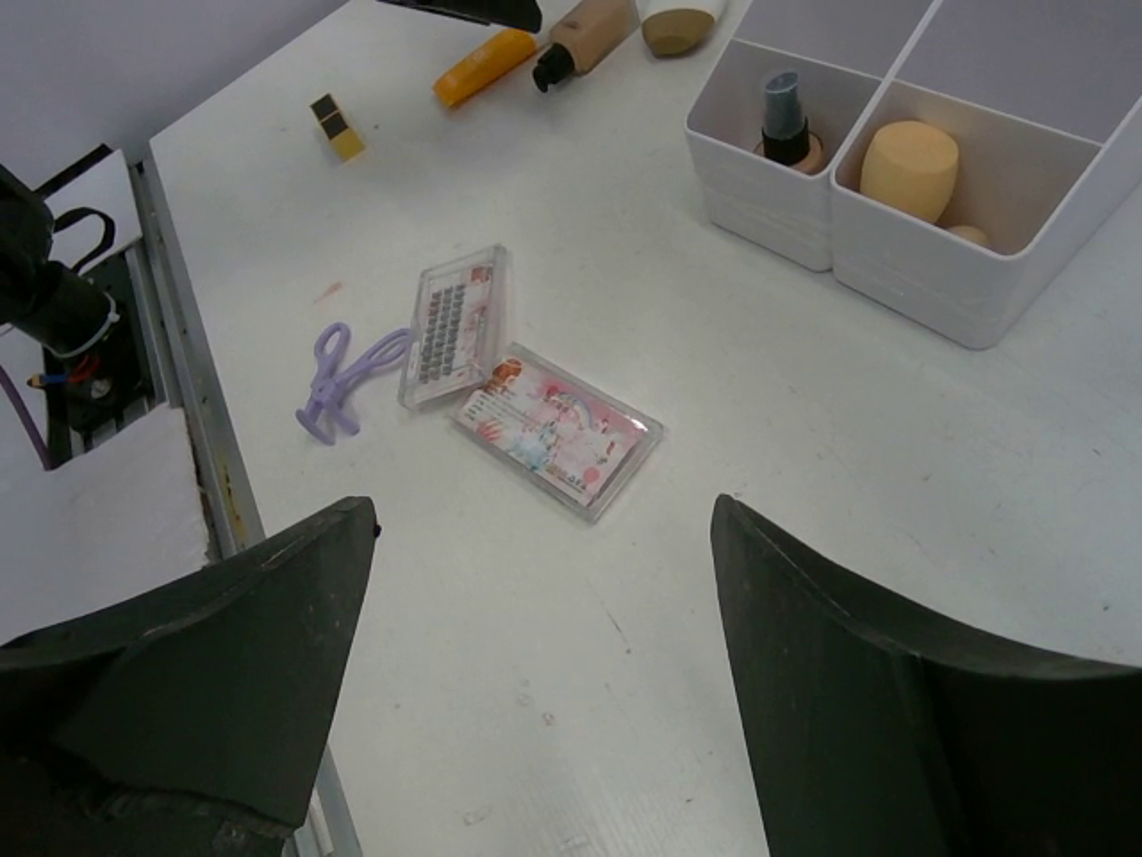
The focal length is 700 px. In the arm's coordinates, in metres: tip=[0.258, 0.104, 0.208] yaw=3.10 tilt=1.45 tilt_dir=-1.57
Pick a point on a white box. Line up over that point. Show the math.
White box: at (843, 45)
Spot straight below the gripper: (687, 699)
Offset right in the image ≈ 0.125 m
Offset up in the image ≈ 0.324 m
Image right, in the arm's axes = (cos(yaw), sin(yaw)) = (cos(3.10), sin(3.10)) = (-0.999, 0.042)
Image up, in the arm's axes = (-sin(yaw), cos(yaw)) = (-0.042, -0.999)
Move = offset right × image right + offset up × image up = 0.125 × (-0.999, 0.042) + 0.324 × (-0.042, -0.999) = (-0.138, -0.318) m
Goal = tip + move = (0.258, 0.104) + (-0.138, -0.318) = (0.120, -0.214) m
Distance to move = √((-0.138)² + (-0.318)²) = 0.347 m
Lined up to begin with (within 0.02 m)? 0.347 ≥ 0.02, so no
